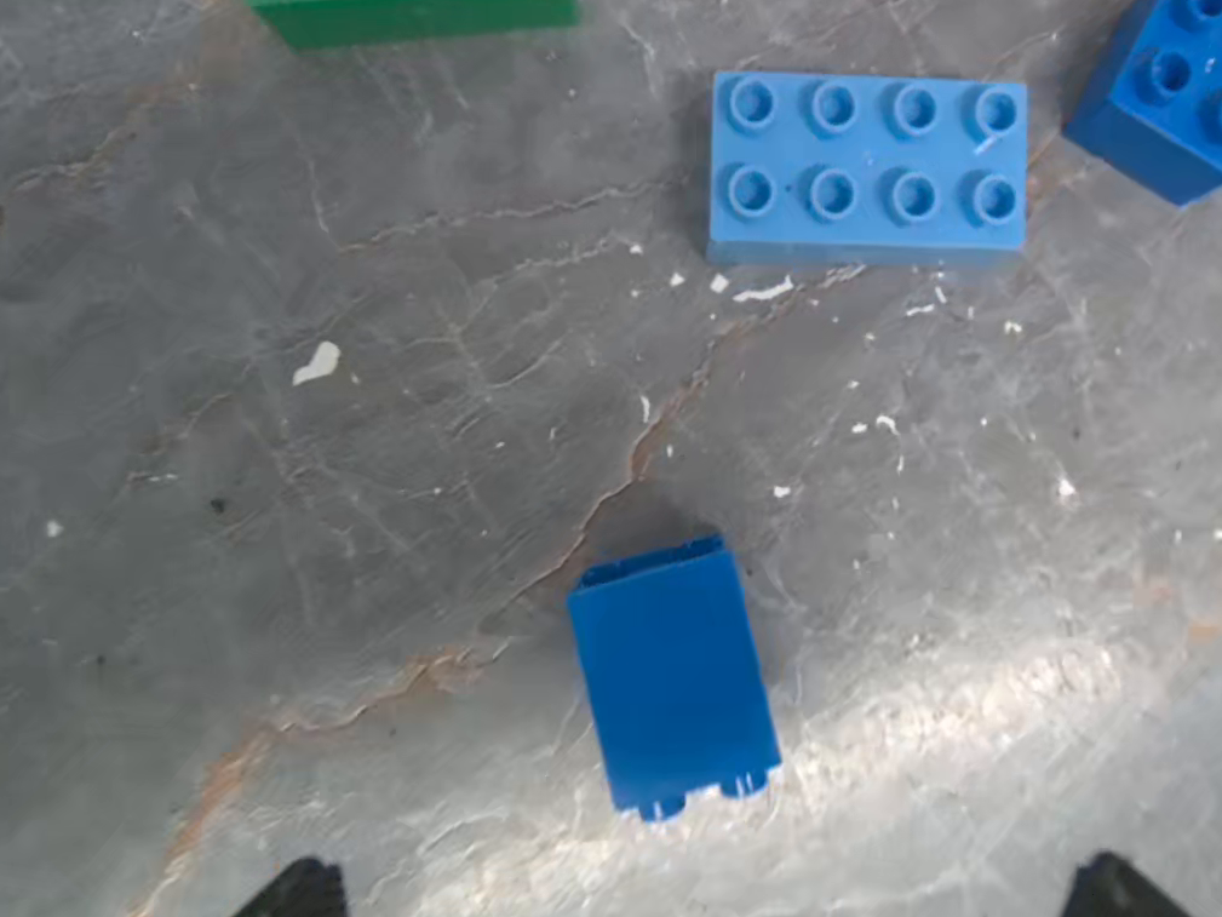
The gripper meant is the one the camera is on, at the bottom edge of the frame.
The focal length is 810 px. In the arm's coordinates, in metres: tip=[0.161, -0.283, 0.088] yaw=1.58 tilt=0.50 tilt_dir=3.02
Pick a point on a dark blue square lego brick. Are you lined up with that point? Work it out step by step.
Dark blue square lego brick: pixel (670, 662)
Spot straight below the gripper: (676, 736)
Gap right in the image ≈ -0.002 m
Gap up in the image ≈ 0.013 m
Image right, in the arm's axes = (cos(yaw), sin(yaw)) = (cos(1.58), sin(1.58)) = (-0.009, 1.000)
Image up, in the arm's axes = (-sin(yaw), cos(yaw)) = (-1.000, -0.009)
Move = gap right · image right + gap up · image up = -0.002 · (-0.009, 1.000) + 0.013 · (-1.000, -0.009) = (-0.013, -0.002) m
Target = tip + move = (0.161, -0.283) + (-0.013, -0.002) = (0.148, -0.285) m
Length of the move = √((-0.013)² + (-0.002)²) = 0.013 m
Lined up (within 0.02 m)? 0.013 < 0.02, so yes
